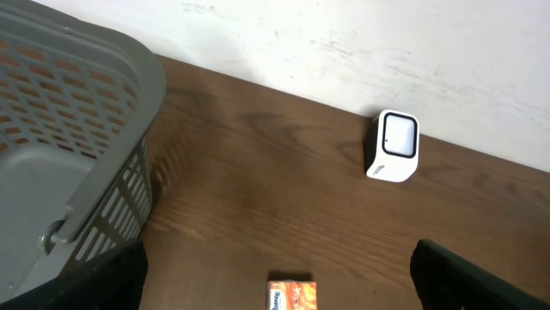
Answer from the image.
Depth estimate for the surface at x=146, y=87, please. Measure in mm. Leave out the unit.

259

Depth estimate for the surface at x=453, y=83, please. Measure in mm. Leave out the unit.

528

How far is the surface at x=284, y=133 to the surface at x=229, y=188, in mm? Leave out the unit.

165

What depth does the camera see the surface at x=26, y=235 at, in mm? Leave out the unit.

397

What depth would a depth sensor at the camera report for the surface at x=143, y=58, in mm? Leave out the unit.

271

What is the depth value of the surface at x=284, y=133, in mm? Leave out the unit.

579

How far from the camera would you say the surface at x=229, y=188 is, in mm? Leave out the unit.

498

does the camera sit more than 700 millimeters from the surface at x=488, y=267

No

